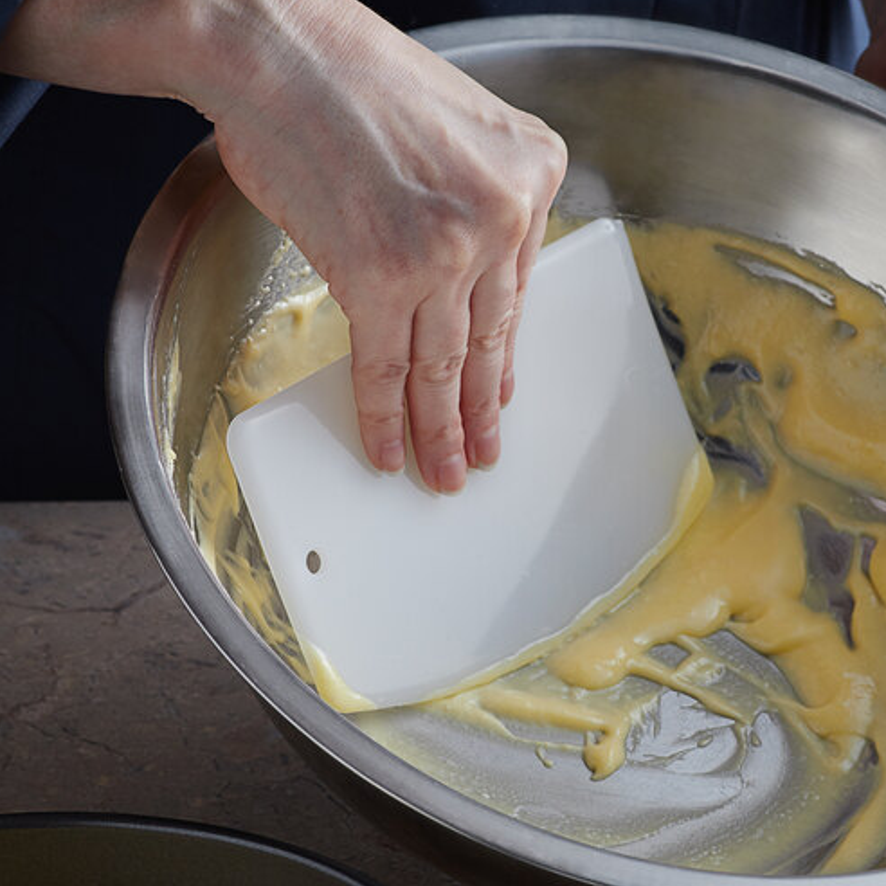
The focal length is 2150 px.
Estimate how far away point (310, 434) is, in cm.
63.8
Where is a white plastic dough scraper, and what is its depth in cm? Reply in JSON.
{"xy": [510, 519], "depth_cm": 68.7}
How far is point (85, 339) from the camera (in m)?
0.805
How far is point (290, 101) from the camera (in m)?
0.559
